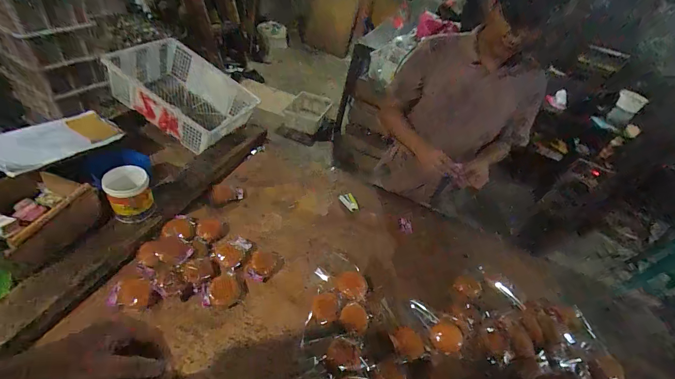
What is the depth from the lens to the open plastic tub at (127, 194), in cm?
95.6
